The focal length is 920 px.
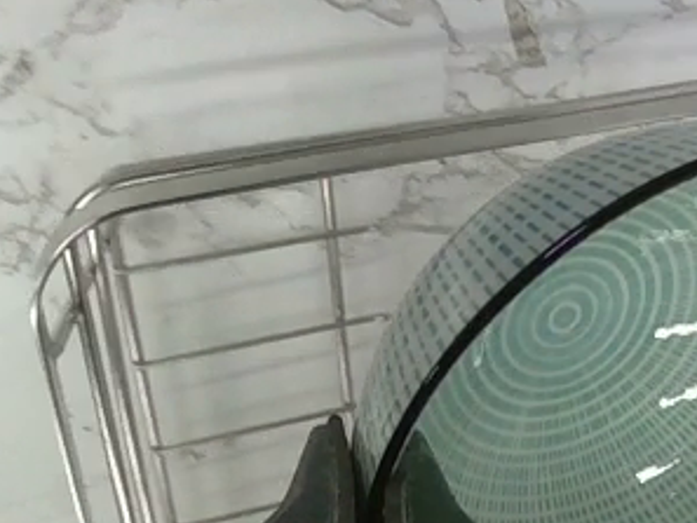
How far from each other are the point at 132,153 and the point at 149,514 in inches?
4.97

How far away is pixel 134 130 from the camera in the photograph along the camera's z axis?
0.916 feet

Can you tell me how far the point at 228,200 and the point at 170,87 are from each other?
0.04 metres

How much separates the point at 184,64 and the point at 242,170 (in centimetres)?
3.5

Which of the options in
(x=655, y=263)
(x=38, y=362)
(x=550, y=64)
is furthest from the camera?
(x=550, y=64)

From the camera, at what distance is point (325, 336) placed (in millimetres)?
317

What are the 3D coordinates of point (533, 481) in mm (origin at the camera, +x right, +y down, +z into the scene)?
(35, 41, 167)

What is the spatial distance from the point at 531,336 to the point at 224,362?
0.17 meters

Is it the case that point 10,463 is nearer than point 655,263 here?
No

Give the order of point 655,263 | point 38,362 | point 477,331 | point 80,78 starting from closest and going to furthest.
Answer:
point 477,331 < point 655,263 < point 80,78 < point 38,362

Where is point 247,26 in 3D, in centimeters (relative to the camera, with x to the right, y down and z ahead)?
(-3.0, -6.9, 28.0)

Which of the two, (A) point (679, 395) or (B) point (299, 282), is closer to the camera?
(A) point (679, 395)

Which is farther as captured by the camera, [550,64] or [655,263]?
[550,64]

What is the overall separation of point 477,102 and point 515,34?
0.082 feet

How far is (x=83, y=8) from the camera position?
0.27m

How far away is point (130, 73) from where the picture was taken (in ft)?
0.90

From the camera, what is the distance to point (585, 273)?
0.517 feet

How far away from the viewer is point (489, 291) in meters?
0.11

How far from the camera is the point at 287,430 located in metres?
0.32

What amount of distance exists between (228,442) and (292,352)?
3.9 centimetres

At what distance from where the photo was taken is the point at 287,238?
0.30 metres

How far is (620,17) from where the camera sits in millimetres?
314

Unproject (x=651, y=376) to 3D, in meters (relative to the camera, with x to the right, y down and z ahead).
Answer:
(0.057, 0.022, 0.169)
